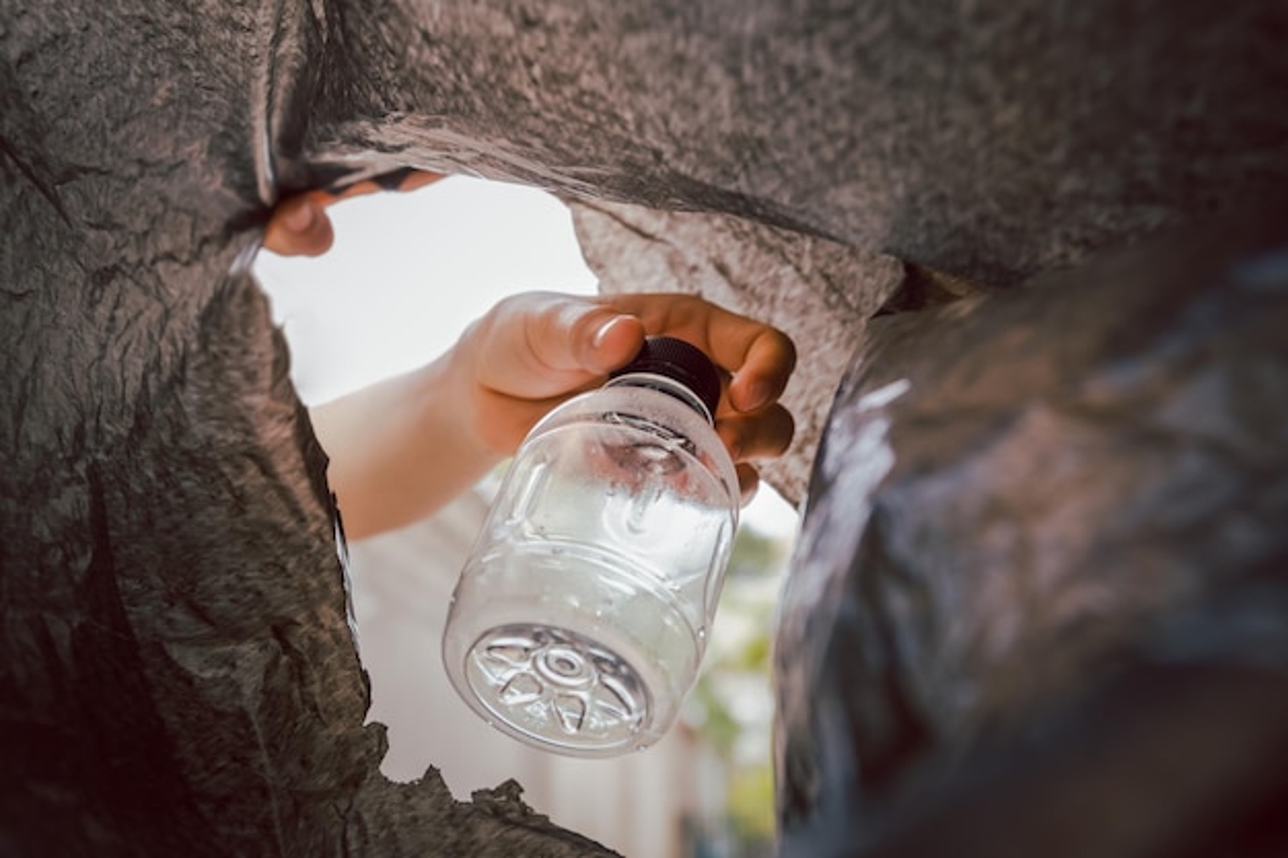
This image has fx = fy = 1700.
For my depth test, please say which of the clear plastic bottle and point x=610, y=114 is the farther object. clear plastic bottle
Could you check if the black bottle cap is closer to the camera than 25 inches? Yes.
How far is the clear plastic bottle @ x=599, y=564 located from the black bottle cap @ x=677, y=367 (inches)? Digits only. 2.5
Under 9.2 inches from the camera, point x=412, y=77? No.
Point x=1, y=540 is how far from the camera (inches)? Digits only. 17.0
